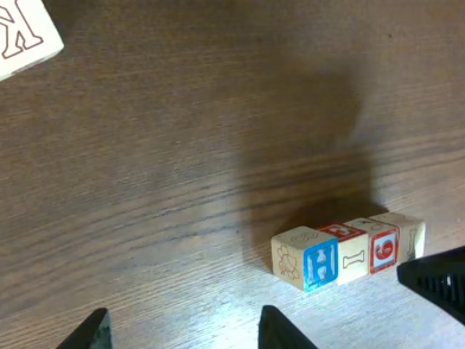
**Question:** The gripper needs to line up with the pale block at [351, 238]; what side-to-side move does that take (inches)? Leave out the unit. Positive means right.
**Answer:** 4.3

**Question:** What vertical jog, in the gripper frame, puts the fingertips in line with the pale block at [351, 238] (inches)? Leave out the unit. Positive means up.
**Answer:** -2.7

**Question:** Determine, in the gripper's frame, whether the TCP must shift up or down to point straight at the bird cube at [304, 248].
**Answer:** down

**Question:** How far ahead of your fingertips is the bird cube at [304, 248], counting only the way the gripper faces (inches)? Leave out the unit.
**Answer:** 5.1

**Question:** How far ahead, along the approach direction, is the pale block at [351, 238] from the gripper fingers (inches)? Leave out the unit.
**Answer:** 5.8

